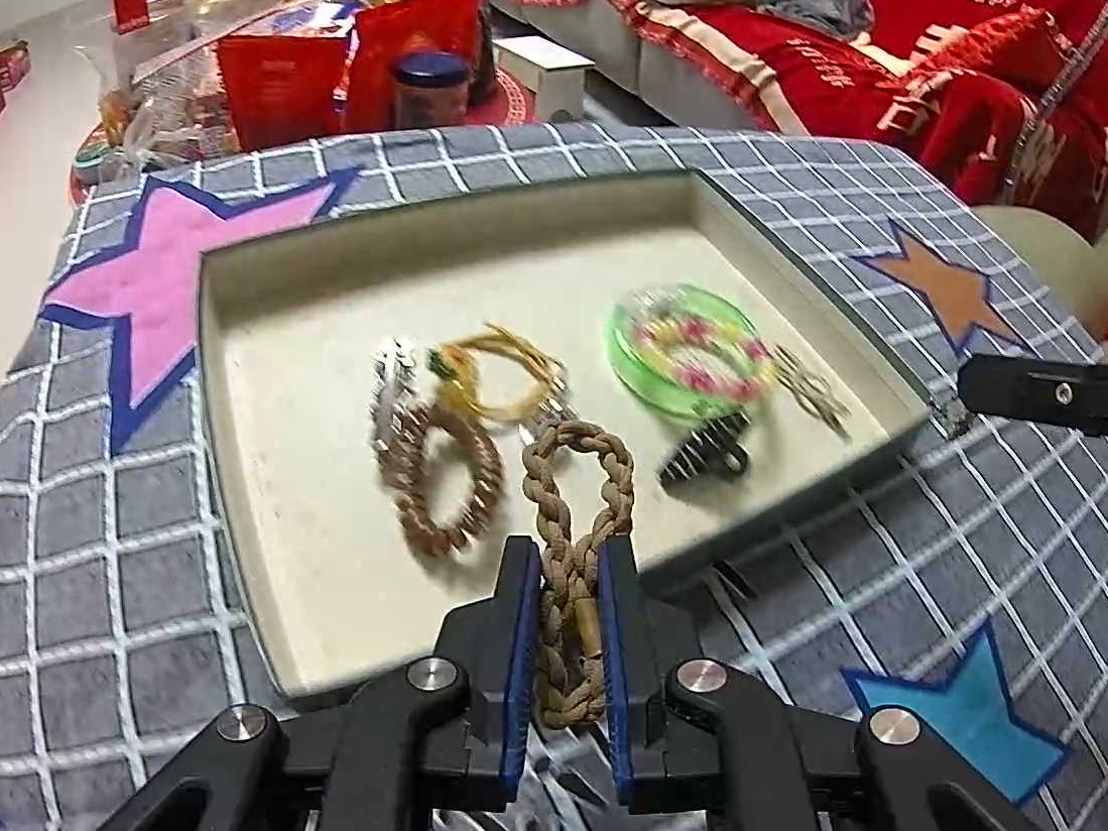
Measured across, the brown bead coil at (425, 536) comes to 3.9 cm.
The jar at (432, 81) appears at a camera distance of 64.7 cm.
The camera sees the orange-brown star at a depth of 40.0 cm.
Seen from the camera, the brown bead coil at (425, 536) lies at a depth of 20.4 cm.
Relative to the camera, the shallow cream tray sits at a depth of 27.7 cm.
